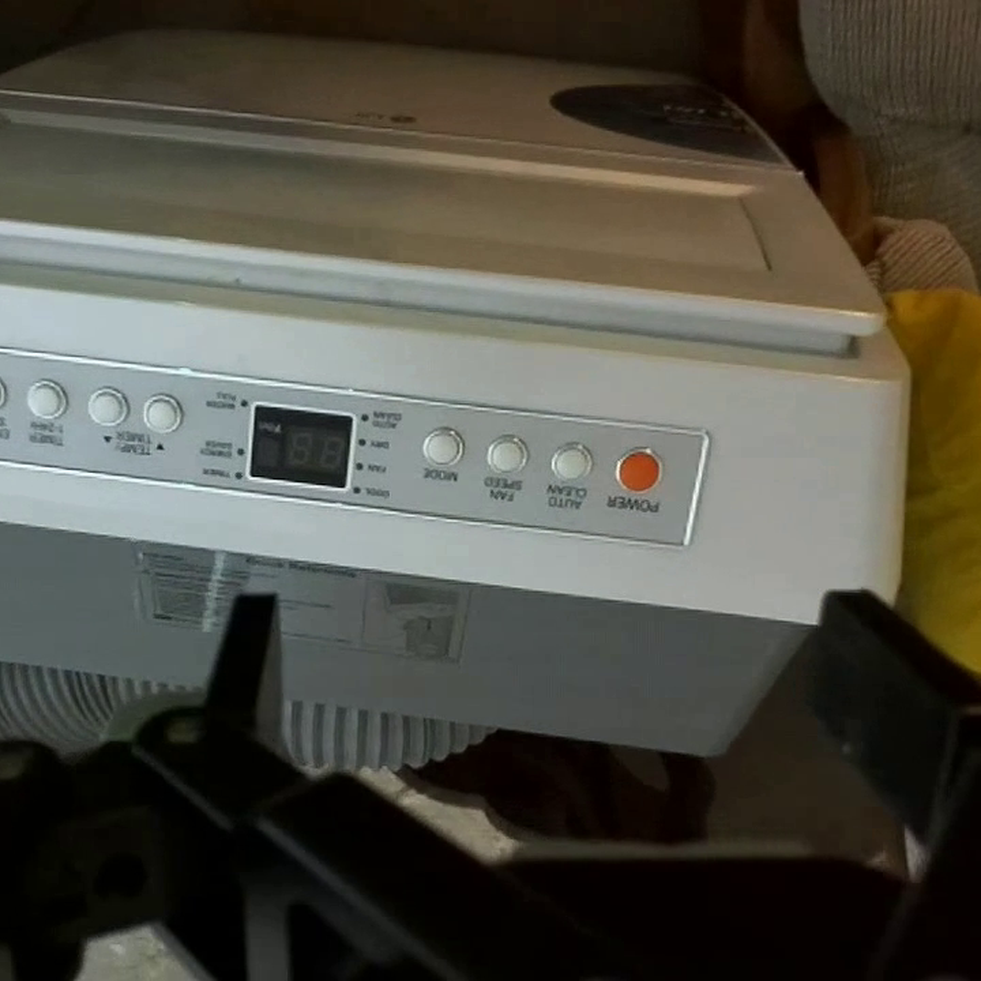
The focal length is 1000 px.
Does a 2 cm opening suffice to grasp the small display at (301, 446) across its width? True or false?
False
how far away is the small display at (301, 446) from the orange-red power button at (639, 470)
Use a full sentence.
Taking depth into account, the orange-red power button at (639, 470) and the small display at (301, 446) are 13.4 cm apart.
What's the range from the camera to the small display at (301, 446)? Use a full sentence.
From the lens, the small display at (301, 446) is about 40.4 cm away.
Quick one: depth of the orange-red power button at (639, 470)? Use a full sentence.
The orange-red power button at (639, 470) appears at a camera distance of 39.3 cm.
